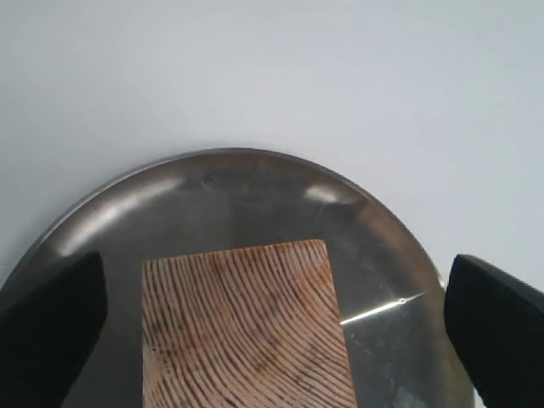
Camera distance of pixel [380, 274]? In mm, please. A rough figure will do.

Approximately 258 mm.

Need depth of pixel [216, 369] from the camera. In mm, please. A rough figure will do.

Roughly 160 mm from the viewpoint.

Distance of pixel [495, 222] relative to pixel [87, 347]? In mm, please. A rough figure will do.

approx 271 mm

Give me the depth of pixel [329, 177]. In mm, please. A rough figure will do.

Its depth is about 280 mm.

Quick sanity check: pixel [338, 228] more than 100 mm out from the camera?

yep

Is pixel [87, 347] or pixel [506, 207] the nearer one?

Pixel [87, 347] is closer.

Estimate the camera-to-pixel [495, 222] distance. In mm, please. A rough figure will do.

About 290 mm.

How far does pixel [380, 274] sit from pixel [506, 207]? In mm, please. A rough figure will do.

It comes to 112 mm.

